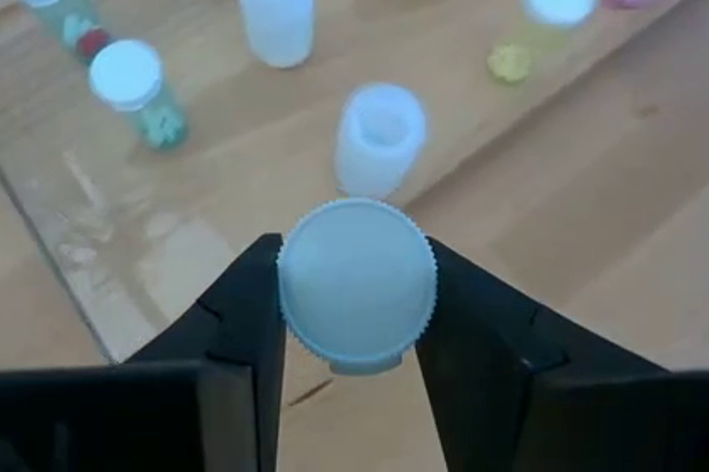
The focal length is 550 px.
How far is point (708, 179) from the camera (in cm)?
30.7
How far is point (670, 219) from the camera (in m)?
0.300
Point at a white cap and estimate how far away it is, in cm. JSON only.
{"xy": [357, 269], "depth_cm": 8.9}
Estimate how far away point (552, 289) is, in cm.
29.0
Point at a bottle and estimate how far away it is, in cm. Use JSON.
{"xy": [131, 89], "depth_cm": 20.7}
